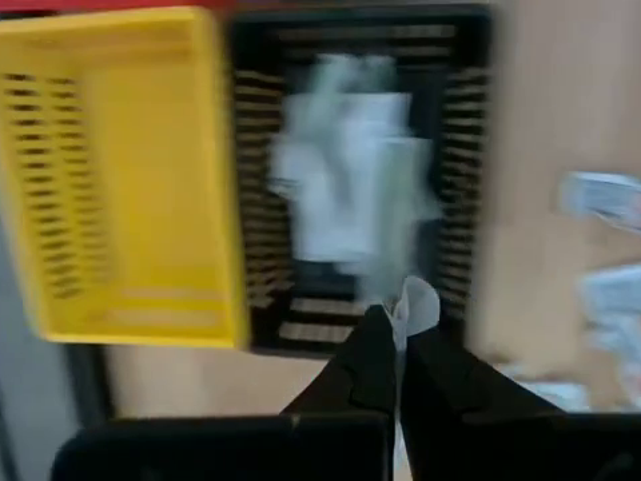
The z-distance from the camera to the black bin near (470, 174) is 7 in.
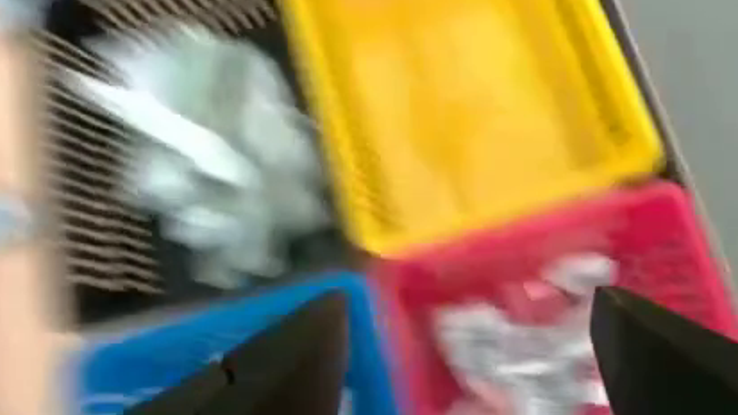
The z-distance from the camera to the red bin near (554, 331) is 9 in.
